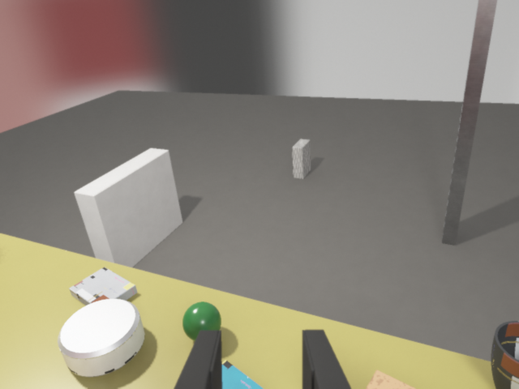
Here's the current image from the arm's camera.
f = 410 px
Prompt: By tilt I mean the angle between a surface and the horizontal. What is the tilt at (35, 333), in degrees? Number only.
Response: 0

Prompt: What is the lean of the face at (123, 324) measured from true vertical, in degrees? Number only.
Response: 90

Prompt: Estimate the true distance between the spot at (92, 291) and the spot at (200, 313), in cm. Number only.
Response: 17.7

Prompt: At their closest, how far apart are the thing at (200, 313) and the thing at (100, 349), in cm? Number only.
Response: 4.6

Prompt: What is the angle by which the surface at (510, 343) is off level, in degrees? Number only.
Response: 84

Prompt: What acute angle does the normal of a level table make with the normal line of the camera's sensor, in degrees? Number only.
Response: 62

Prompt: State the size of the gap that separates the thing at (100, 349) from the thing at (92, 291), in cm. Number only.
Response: 0.8

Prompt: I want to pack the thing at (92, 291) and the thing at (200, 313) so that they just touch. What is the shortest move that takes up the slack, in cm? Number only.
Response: 10.6

